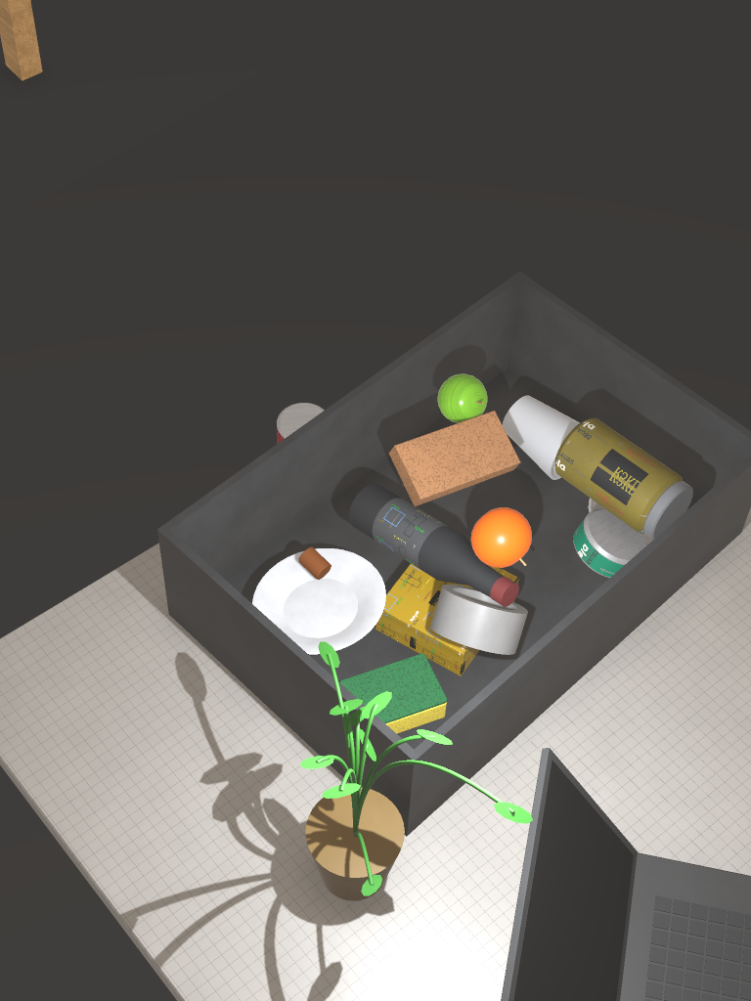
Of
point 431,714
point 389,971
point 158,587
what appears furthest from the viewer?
point 158,587

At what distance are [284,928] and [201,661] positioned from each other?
34.3cm

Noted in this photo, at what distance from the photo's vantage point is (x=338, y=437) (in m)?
1.905

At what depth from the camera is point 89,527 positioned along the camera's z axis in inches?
117.43

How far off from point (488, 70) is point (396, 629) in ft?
7.793

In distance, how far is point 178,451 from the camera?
10.182 ft

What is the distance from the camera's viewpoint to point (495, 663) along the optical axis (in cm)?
184.8

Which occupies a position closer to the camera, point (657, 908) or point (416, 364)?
point (657, 908)

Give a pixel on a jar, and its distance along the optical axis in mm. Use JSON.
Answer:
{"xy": [622, 478], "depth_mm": 1834}

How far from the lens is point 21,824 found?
2605 millimetres

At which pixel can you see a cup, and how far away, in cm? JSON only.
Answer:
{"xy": [538, 431], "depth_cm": 198.0}

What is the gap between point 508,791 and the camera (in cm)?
174.9

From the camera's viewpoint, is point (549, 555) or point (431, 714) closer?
point (431, 714)

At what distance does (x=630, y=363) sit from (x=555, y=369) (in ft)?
0.470

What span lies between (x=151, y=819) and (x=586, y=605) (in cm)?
52.8

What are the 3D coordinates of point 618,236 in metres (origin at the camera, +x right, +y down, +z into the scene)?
(0.544, -0.592, 3.520)

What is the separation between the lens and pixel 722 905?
65.39 inches

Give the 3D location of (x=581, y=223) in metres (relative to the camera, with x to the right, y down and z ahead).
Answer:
(0.464, -0.624, 3.542)

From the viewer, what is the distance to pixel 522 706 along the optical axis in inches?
68.39
